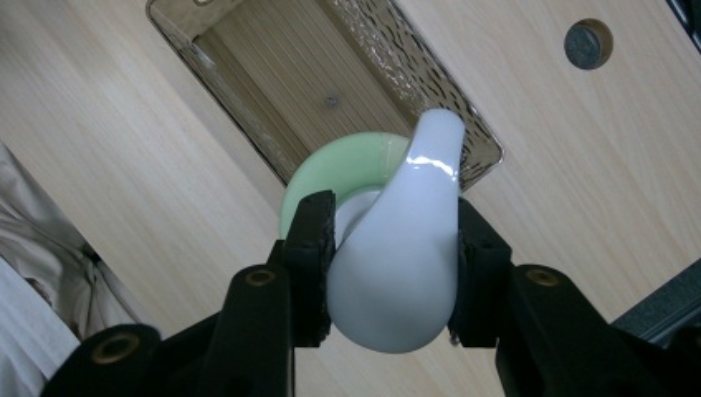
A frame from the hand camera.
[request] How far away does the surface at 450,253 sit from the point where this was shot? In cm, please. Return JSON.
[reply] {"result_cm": 8.7}
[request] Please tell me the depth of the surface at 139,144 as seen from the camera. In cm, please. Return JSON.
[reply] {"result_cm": 34.7}
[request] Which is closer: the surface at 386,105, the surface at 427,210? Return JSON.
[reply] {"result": "surface at 427,210"}
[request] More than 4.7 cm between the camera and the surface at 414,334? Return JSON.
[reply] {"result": true}
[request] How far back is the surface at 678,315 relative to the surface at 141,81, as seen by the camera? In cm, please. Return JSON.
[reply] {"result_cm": 67.8}
